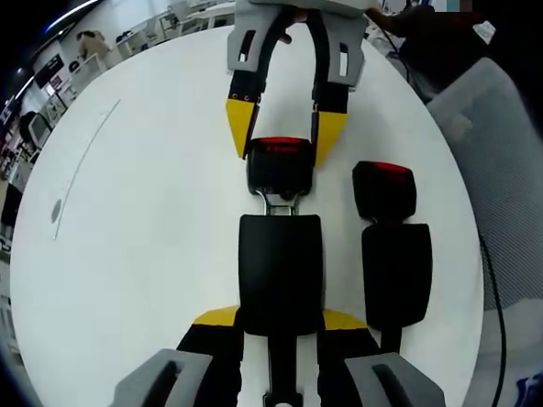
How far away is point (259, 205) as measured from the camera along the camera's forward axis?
0.500 ft

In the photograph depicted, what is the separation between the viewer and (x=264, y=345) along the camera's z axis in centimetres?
11.0

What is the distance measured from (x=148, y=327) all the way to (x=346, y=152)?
9.34 inches

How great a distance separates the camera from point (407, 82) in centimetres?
25.1

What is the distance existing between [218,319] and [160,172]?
151 mm

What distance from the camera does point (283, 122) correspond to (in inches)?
7.48

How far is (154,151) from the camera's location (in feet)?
0.600

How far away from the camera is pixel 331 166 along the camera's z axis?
0.545 ft

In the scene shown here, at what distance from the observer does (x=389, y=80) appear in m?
0.246

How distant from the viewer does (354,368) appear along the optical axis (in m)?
0.045

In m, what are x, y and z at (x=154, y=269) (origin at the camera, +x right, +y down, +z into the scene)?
(-0.097, 0.052, 0.132)

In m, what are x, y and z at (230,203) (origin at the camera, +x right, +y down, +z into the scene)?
(-0.033, -0.001, 0.154)

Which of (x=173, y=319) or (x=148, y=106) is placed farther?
(x=148, y=106)

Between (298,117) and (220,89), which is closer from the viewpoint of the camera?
(298,117)

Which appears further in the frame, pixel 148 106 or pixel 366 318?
pixel 148 106

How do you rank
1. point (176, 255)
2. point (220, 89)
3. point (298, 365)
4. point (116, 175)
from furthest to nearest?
point (220, 89) → point (116, 175) → point (176, 255) → point (298, 365)

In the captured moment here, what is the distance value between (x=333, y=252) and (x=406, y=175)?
87mm

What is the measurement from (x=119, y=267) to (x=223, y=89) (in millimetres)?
241

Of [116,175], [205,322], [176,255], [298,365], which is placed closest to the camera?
[205,322]

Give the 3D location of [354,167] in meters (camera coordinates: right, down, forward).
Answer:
(0.070, -0.032, 0.153)

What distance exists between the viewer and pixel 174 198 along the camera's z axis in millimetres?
158

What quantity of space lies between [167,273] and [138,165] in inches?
5.00

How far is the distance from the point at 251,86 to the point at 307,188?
0.088m
